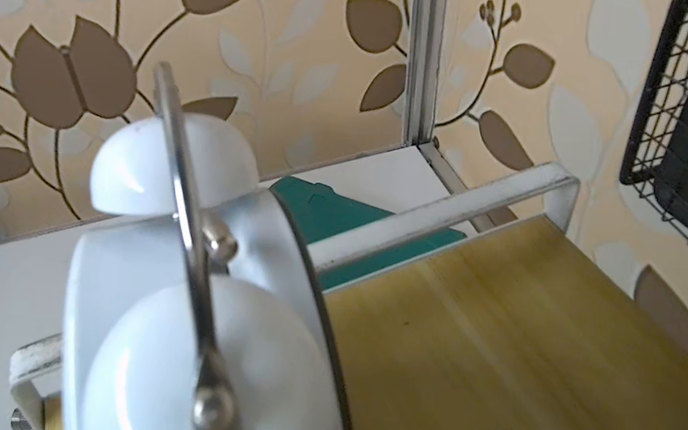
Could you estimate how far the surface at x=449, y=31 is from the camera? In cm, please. 74.1 cm.
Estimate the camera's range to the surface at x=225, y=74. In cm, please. 71.0 cm.
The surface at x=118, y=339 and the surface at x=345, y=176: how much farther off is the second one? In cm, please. 72.6 cm.
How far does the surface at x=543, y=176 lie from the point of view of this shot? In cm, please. 21.2 cm.
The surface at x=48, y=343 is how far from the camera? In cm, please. 16.2 cm.
